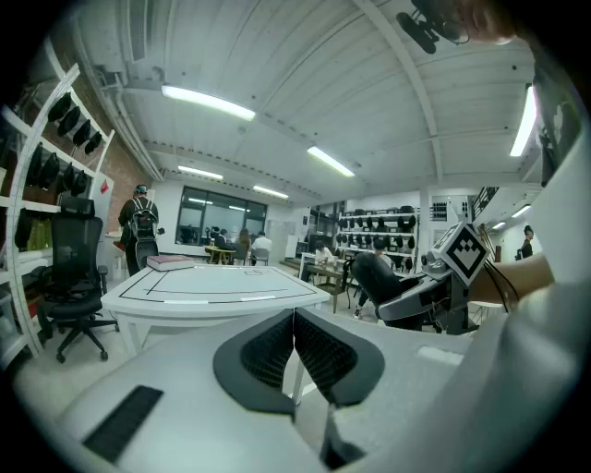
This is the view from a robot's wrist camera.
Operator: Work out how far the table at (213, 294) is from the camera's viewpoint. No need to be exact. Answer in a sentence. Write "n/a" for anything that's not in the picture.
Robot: Measured from the camera, the table at (213, 294) is 0.4 m away.
